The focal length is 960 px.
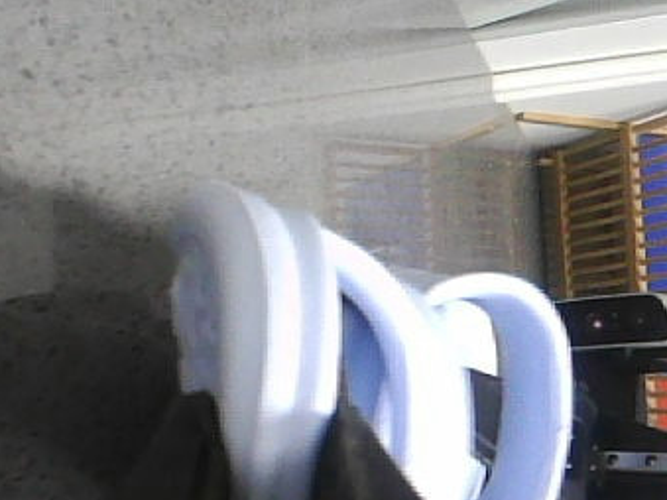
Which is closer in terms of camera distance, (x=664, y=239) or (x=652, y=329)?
(x=652, y=329)

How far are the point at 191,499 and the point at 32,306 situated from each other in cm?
14.7

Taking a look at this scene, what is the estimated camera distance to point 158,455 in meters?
0.10

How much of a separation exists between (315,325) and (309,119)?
0.34 meters

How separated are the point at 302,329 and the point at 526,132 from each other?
1.33 metres

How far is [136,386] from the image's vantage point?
273mm

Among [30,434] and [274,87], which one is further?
[274,87]

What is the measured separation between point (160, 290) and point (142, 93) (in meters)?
0.06

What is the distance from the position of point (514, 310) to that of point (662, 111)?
1193 millimetres

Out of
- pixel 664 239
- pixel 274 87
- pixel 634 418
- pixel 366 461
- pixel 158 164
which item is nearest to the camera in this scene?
pixel 366 461

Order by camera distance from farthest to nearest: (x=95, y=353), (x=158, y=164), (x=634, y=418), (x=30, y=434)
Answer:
(x=634, y=418) → (x=158, y=164) → (x=95, y=353) → (x=30, y=434)

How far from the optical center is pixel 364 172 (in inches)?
21.49

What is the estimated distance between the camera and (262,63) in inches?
15.65

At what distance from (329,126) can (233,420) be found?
1.251 ft

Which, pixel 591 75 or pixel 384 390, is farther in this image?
pixel 591 75

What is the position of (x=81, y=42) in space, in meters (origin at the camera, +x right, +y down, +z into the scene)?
(-0.069, -0.057, 0.260)

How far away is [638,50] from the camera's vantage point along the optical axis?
3.488ft

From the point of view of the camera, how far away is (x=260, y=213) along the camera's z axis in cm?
13.1

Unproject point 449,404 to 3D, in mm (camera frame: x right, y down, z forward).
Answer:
(21, 28, 178)

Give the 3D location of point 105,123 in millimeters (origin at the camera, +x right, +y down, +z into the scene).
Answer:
(-64, -36, 269)

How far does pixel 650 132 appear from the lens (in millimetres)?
1388

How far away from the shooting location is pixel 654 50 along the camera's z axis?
106.4cm

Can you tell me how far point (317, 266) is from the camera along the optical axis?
124 mm
